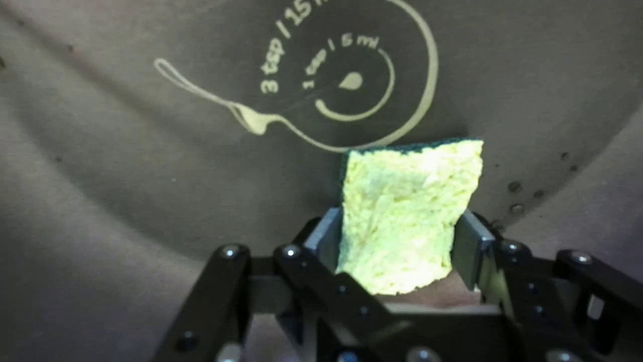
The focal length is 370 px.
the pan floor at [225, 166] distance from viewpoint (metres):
0.146
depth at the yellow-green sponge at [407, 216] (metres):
0.142
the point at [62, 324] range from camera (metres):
0.207
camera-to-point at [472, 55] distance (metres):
0.123
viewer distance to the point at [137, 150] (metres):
0.139
